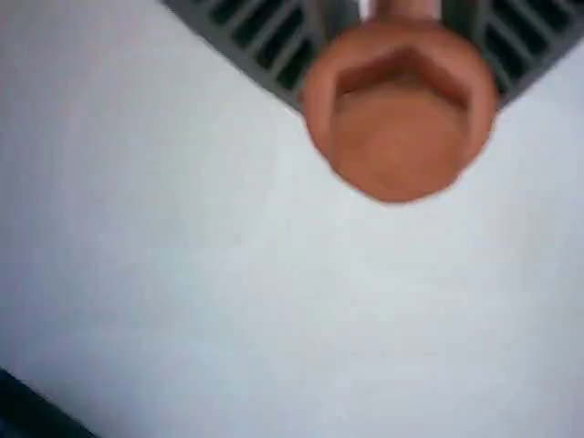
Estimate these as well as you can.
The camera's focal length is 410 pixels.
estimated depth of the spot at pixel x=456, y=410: 9.9 in
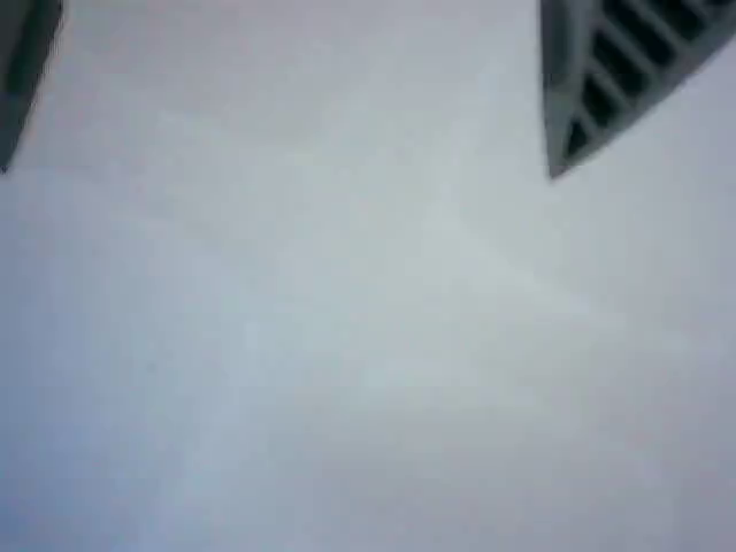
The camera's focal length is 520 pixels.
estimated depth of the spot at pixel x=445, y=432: 7.6 in
